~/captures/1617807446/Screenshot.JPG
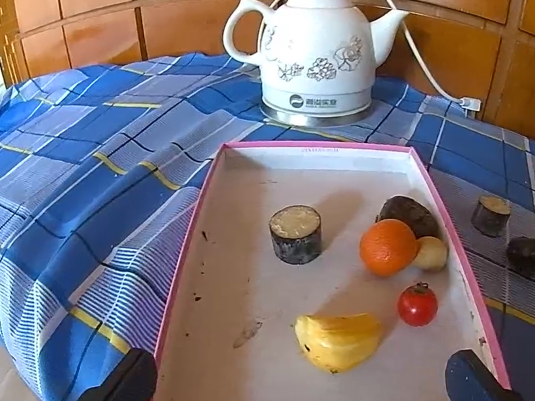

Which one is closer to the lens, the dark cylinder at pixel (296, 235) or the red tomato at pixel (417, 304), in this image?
The red tomato
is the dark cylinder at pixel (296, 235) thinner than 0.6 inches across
Nope
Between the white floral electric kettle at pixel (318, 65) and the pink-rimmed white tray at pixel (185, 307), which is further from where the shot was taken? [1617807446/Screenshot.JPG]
The white floral electric kettle
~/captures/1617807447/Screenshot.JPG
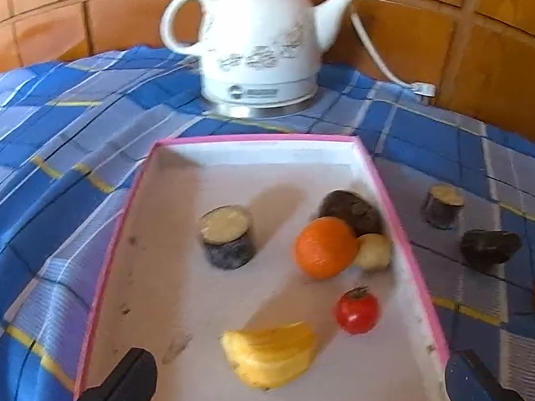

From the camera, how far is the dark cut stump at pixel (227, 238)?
Around 8.4 inches
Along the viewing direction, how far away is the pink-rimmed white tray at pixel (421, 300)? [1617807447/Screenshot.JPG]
Around 7.6 inches
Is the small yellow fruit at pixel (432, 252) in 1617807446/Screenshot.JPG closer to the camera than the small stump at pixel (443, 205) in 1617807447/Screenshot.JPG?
Yep
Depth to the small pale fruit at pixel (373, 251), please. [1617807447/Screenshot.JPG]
Around 8.8 inches
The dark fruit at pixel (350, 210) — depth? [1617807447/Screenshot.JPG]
Around 9.6 inches
